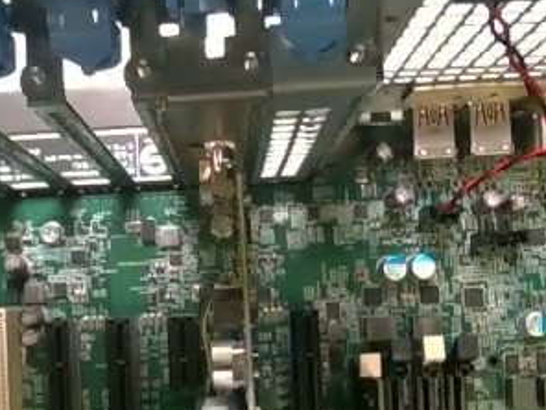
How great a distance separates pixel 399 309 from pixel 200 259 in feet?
0.228

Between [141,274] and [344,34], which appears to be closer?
[344,34]

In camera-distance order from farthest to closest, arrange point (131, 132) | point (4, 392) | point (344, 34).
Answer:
1. point (131, 132)
2. point (4, 392)
3. point (344, 34)

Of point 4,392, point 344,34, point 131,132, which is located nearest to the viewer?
point 344,34

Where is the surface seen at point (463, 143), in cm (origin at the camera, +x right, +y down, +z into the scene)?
(6.1, -1.9, 24.3)

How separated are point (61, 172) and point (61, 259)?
1.47 inches

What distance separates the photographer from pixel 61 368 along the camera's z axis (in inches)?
9.28

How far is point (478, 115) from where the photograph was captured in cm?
24.1

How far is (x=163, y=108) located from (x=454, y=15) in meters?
0.069

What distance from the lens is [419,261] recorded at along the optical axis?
242mm

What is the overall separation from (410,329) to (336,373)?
0.029 meters

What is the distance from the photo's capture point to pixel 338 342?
9.67 inches

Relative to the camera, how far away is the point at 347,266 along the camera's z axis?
24.9 centimetres

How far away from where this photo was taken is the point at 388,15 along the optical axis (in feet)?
0.516

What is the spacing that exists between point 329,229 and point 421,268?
3.3 cm

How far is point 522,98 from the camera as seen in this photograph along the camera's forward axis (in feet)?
0.777

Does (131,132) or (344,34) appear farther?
(131,132)

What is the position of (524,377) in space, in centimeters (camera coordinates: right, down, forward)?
(8.3, 5.8, 24.6)

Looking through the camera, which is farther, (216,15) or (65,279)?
(65,279)

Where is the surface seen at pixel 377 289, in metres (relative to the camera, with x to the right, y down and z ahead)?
(0.035, 0.029, 0.249)

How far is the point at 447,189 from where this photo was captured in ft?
0.834

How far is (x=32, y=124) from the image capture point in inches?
6.51

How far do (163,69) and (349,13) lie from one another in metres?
0.037
